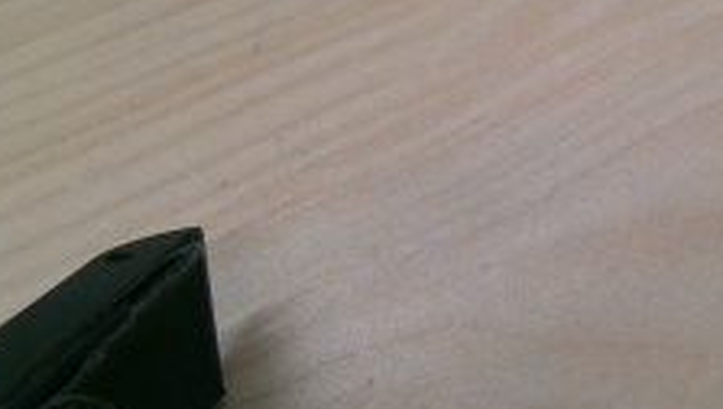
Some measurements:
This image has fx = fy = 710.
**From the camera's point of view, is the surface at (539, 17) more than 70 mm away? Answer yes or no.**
yes

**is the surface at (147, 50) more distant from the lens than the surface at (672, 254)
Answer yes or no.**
yes

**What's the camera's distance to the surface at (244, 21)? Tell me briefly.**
Roughly 144 mm from the viewpoint.

